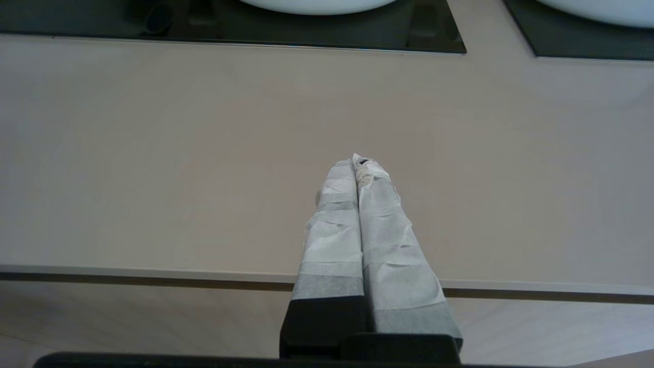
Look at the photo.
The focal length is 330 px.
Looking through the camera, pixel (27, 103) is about 30 cm away.
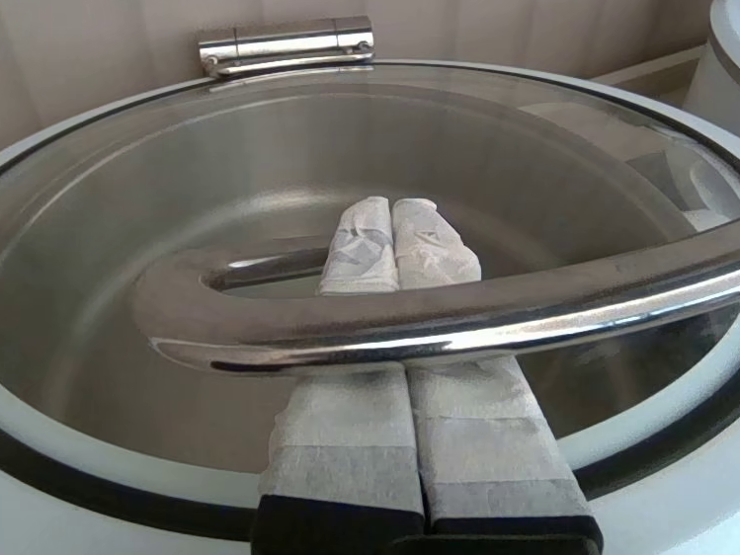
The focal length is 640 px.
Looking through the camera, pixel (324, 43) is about 42 cm away.
